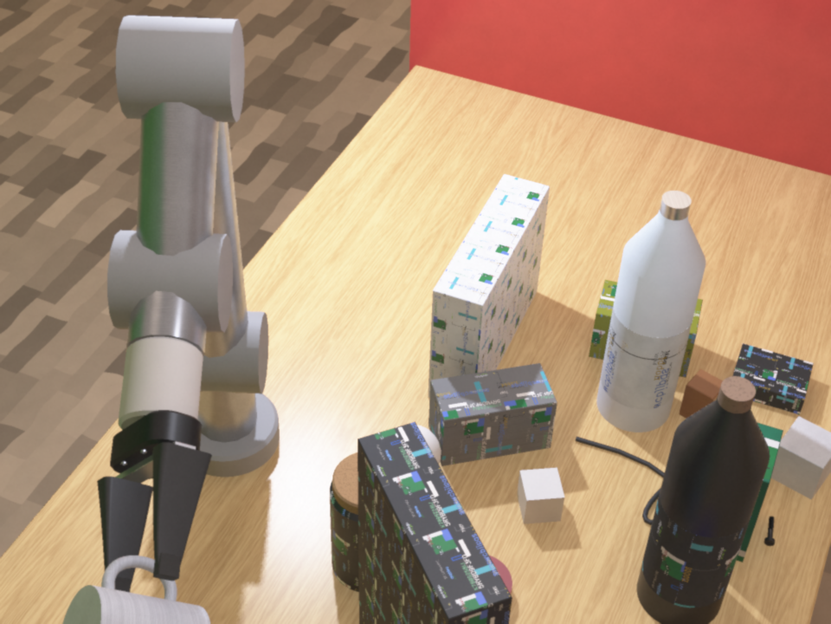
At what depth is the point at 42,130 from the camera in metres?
3.233

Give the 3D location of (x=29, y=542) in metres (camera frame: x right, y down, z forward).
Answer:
(-0.411, 0.245, 1.347)

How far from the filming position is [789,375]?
1.520m

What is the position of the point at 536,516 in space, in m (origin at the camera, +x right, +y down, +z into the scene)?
(0.131, 0.221, 1.373)

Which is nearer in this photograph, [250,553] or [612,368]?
[250,553]

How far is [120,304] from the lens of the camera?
1.094 m

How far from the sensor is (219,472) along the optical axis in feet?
4.621

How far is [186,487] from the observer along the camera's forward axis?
1.001 metres

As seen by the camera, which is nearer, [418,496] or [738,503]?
[418,496]

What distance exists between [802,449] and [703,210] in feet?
1.616

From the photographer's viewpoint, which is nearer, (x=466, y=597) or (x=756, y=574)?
(x=466, y=597)

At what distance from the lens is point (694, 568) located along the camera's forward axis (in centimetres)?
121.8

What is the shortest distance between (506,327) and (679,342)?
0.230 metres

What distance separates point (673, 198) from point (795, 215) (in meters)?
0.556

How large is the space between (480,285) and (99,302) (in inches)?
61.79

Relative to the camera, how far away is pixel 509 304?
151.2 centimetres

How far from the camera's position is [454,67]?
2.017m
